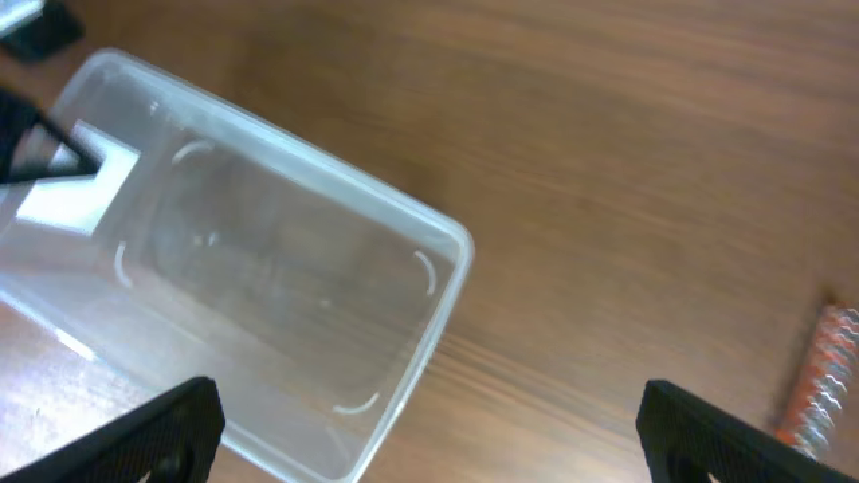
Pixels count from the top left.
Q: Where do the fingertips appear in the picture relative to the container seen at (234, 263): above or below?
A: below
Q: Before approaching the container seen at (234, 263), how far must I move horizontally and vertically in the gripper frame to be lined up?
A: left by 17.7 centimeters, down by 11.3 centimeters
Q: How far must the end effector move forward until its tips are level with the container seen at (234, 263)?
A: 27.8 centimeters
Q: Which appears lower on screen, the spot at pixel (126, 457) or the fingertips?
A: the spot at pixel (126, 457)
